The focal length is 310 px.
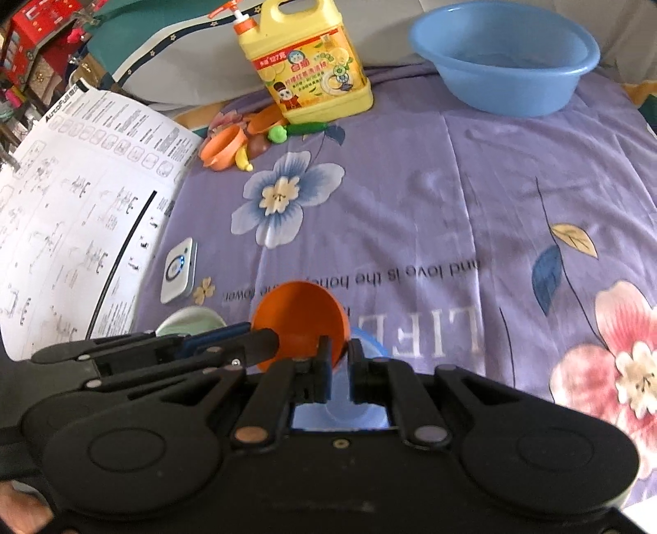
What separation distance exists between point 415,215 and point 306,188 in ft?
0.508

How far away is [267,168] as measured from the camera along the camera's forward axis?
44.5 centimetres

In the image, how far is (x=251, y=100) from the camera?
0.525 m

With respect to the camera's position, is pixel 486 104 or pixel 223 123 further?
pixel 223 123

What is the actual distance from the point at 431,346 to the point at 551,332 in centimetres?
10.2

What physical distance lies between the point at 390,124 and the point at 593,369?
380mm

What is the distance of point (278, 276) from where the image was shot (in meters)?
0.330

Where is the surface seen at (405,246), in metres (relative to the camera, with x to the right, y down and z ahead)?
(0.063, -0.024, 0.287)

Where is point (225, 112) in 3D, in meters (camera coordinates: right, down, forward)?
(-0.250, -0.348, 0.569)

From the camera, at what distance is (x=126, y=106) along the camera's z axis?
1.762 ft

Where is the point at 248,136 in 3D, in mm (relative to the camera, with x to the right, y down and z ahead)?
(-172, -256, 518)

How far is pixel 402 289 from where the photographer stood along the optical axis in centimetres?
26.7

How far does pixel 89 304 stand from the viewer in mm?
403

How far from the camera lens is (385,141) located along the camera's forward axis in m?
0.374

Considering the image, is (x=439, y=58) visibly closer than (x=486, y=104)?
Yes

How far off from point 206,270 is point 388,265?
0.249m

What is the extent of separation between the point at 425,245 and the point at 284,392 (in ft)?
0.767

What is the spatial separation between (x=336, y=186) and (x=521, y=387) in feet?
0.967

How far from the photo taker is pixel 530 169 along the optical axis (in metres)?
0.271

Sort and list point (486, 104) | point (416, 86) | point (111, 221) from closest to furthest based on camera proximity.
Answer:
point (486, 104)
point (416, 86)
point (111, 221)

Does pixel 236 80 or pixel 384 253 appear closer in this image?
pixel 384 253

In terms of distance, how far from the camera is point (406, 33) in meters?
0.393

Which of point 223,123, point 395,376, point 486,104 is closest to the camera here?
point 395,376
